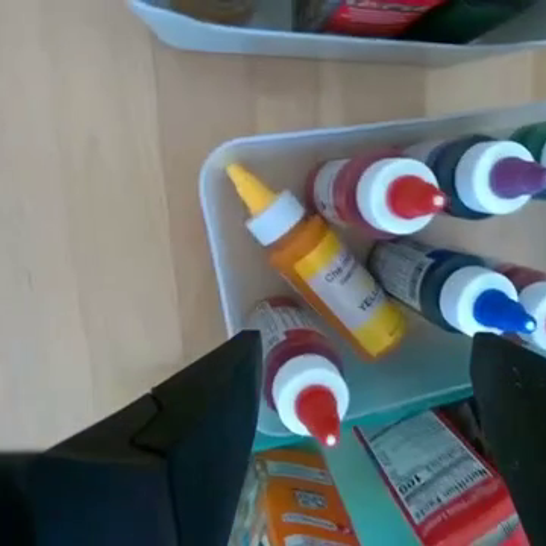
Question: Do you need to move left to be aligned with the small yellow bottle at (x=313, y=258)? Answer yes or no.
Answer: Yes.

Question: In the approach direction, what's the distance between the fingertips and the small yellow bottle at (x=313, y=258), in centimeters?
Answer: The small yellow bottle at (x=313, y=258): 12.7 centimeters.

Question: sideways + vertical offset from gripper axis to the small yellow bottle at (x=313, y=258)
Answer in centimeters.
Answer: It's 1.7 centimeters left and 2.2 centimeters down.

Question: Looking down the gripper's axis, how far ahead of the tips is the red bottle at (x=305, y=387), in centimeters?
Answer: Still 5.9 centimeters.

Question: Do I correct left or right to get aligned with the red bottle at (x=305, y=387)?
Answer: Left, judging by the image.

